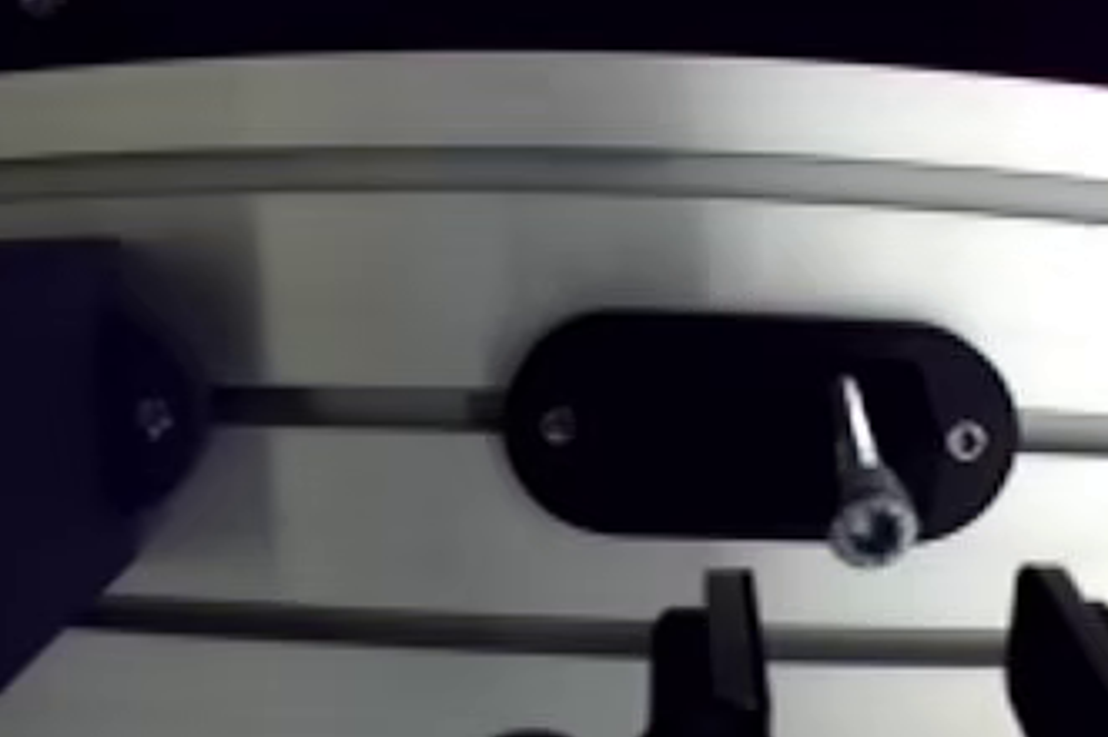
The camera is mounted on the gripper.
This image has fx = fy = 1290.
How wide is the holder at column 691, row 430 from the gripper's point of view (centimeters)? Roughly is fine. 4
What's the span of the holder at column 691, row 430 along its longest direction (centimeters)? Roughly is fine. 10
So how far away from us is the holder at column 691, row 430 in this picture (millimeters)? 255
